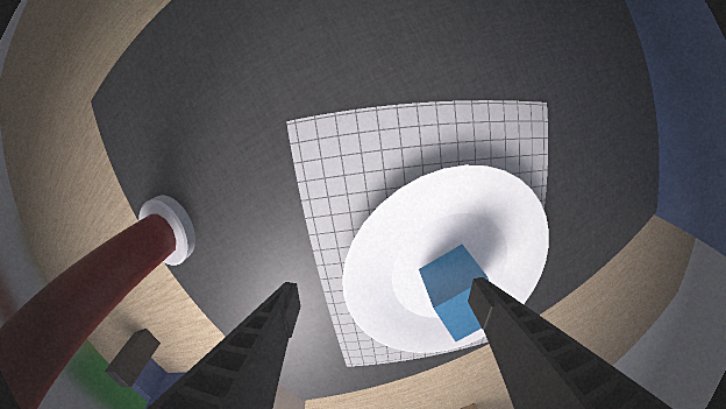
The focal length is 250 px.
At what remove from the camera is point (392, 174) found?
239mm

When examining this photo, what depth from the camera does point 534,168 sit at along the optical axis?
0.238 m

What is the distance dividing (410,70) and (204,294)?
0.379 metres

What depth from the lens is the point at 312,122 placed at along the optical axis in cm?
22.1

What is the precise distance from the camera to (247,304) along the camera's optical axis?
0.291 metres

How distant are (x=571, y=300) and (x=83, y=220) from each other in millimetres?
3508

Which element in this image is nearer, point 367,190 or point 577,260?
point 367,190

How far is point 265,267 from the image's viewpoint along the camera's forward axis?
0.892 ft

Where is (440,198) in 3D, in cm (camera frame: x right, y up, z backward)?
(7.6, 0.6, -23.5)

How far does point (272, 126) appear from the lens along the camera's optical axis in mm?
222

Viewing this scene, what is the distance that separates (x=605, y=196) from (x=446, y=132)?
301 millimetres

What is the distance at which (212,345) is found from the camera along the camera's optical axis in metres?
1.240

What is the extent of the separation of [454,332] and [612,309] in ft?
8.755

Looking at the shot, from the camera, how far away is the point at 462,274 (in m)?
0.221

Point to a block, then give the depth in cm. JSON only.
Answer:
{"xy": [453, 290], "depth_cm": 21.1}

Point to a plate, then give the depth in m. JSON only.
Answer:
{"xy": [431, 232], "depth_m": 0.255}

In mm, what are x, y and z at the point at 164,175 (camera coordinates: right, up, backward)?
(-240, 35, -232)

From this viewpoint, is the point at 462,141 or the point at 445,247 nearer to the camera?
the point at 462,141
